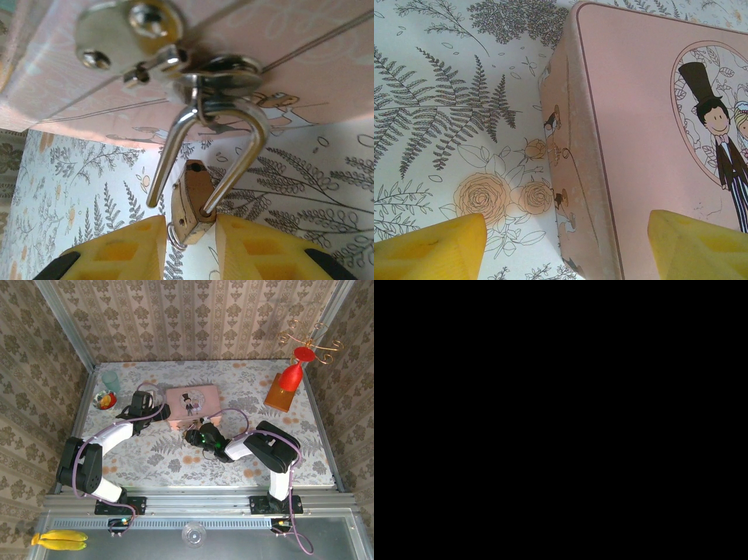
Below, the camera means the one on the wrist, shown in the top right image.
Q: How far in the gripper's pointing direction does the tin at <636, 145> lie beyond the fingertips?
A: around 4.1 centimeters
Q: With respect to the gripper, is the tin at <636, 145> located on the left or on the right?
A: right
